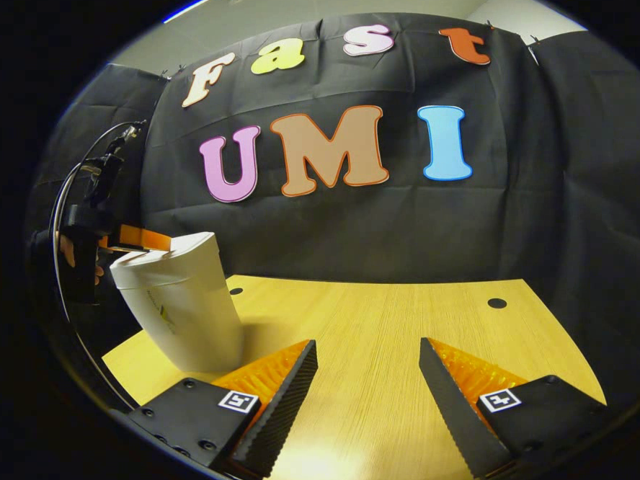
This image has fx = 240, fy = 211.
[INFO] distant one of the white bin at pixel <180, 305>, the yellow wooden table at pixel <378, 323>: the yellow wooden table
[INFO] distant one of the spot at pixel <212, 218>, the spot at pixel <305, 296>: the spot at pixel <212, 218>
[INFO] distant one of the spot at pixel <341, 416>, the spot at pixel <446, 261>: the spot at pixel <446, 261>
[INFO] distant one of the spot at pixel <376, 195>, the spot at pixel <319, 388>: the spot at pixel <376, 195>
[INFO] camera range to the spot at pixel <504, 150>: 52 centimetres
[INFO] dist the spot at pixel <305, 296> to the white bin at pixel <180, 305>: 42 centimetres
